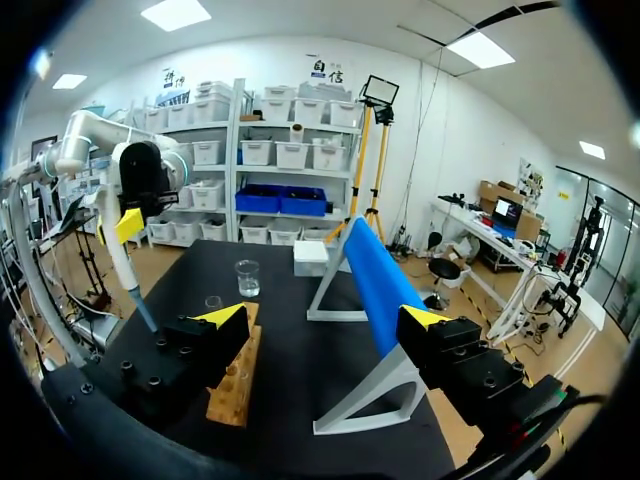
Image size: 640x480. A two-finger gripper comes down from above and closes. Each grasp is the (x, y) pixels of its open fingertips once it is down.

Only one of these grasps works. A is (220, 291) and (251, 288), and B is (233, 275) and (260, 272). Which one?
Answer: B

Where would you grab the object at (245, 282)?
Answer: [[232, 276], [262, 274]]

